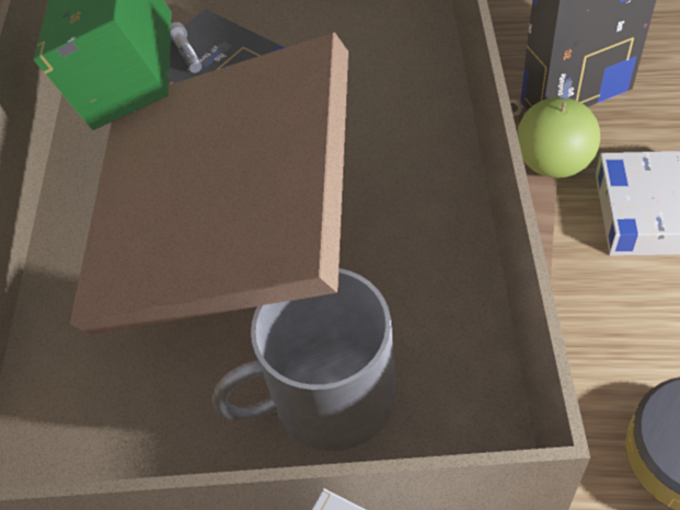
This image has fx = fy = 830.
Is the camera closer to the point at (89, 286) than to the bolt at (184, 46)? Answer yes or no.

yes

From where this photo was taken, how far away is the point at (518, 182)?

54.3 cm

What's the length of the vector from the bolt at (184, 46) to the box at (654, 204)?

44.0 cm

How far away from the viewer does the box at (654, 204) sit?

63.6 cm

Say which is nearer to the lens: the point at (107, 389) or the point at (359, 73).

the point at (107, 389)

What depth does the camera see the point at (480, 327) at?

61.7 cm

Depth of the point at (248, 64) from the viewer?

60.3 cm

